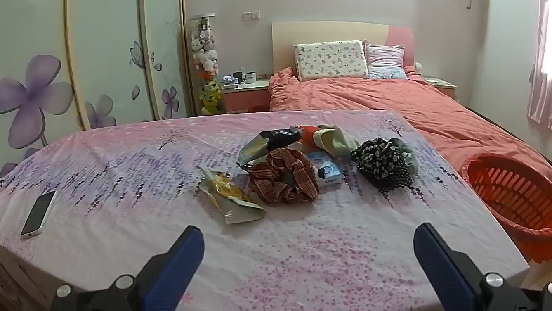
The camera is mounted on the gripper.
To fit around the black dotted scrunchie at pixel (x=384, y=160), the fingers should spread 6 centimeters.
The photo places the plaid scrunchie at pixel (x=283, y=178) at a depth of 34 centimeters.
For the orange basket versus the yellow snack wrapper, the deeper object is the orange basket.
As the crow flies, the blue tissue pack at pixel (x=326, y=169) to the yellow snack wrapper at pixel (x=229, y=197) is 15 centimeters.
Relative to the camera, the black dotted scrunchie at pixel (x=384, y=160) sits at a depth of 37 centimeters.
The distance between the lens and the dark foil bag is 37 centimeters.
In this image, the depth of the blue tissue pack is roughly 38 centimeters.
